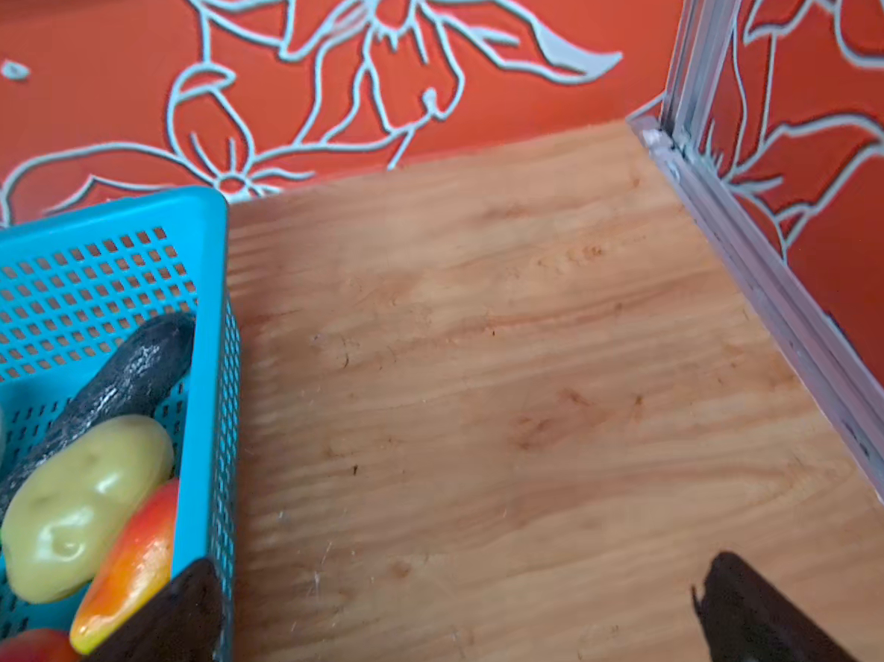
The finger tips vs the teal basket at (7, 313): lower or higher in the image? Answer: In the image, the finger tips appear lower than the teal basket at (7, 313).
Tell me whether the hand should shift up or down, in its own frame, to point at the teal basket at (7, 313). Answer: The gripper should go down.
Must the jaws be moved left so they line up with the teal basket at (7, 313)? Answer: Yep.
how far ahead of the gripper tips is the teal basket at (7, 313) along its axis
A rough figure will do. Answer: Estimated 23 centimetres.
